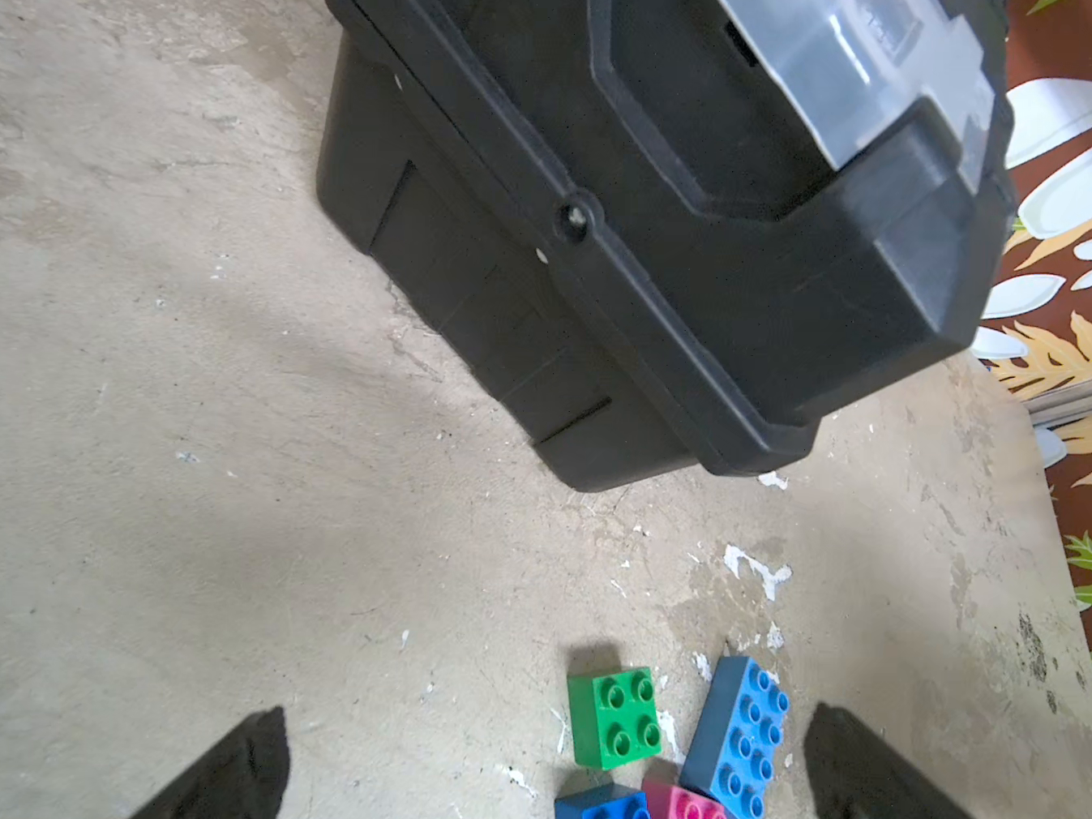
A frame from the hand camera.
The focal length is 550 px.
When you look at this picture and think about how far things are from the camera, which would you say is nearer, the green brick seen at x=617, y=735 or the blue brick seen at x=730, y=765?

the green brick

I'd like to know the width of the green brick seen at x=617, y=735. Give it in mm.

around 36 millimeters

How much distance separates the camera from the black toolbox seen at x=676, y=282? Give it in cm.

around 15.9 centimeters

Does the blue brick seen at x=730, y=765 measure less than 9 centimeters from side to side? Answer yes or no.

yes

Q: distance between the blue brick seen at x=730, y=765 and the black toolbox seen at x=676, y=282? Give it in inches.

around 8.1 inches

